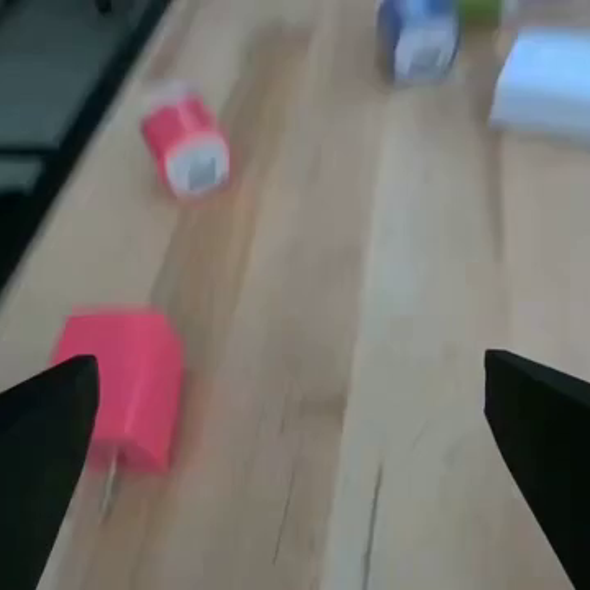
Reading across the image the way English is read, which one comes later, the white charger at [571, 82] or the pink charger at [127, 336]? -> The white charger.
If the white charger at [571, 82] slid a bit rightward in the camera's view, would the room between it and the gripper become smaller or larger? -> Larger.
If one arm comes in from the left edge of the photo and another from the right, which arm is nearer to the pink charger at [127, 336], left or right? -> Left.
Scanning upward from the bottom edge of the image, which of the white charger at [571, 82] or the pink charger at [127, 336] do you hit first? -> The pink charger.
